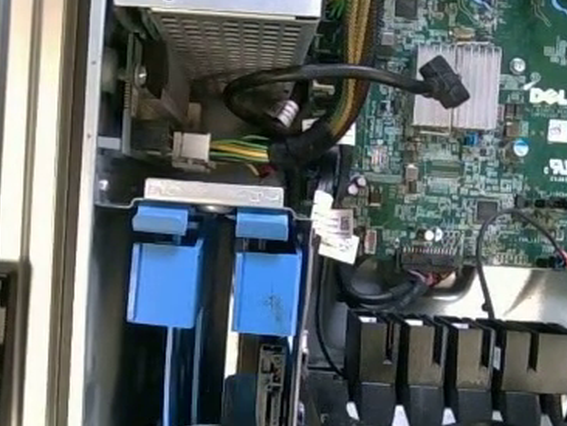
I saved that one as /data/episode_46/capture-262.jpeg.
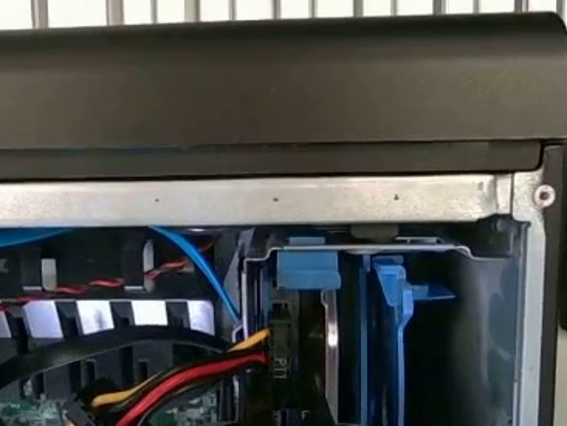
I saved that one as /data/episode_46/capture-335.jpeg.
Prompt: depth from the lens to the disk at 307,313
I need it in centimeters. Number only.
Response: 16.6

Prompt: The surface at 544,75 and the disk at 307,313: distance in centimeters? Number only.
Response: 8.2

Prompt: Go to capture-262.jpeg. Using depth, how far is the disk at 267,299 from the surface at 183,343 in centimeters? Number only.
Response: 5.3

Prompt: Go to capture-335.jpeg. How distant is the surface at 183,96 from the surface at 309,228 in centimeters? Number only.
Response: 4.9

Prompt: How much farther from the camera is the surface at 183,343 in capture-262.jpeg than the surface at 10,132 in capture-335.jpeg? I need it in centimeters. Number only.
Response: 9.0

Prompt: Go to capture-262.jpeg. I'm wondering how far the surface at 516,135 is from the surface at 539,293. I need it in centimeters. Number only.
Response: 9.1

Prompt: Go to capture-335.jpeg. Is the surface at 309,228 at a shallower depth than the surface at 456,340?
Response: yes

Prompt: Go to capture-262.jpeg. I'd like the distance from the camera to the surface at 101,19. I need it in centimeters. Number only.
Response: 17.5

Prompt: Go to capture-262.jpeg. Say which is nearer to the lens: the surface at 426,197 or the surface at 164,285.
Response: surface at 164,285

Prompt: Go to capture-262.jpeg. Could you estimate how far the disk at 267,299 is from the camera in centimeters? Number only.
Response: 19.5

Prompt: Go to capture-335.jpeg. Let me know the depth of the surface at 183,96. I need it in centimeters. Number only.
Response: 14.0

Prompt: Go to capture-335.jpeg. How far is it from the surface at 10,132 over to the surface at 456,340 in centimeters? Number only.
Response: 15.0

